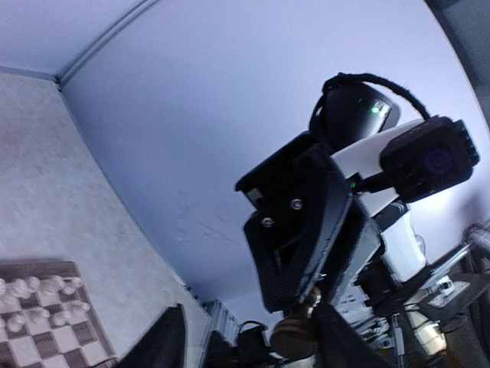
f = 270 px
<question>Estimate the left/right move needed to align the gripper with the board at [79, 344]. In inches, please. A rough figure will do. Leave out the unit. Positive means right.</question>
<answer>-8</answer>
<question>Where along the depth axis is the board at [79, 344], counting from the camera (inches)? A rough figure will do. Leave out the unit.</question>
<answer>10</answer>
<question>To get the board at [79, 344] straight ahead of the gripper, up or down in its camera view?</question>
<answer>down</answer>
